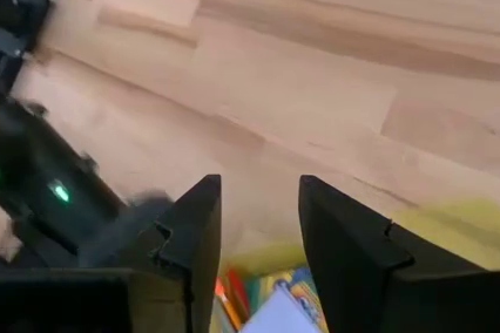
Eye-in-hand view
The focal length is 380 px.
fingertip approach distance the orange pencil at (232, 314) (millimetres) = 183
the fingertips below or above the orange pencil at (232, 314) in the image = above
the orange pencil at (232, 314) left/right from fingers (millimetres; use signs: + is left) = 7
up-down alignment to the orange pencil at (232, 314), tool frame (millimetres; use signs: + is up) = -244
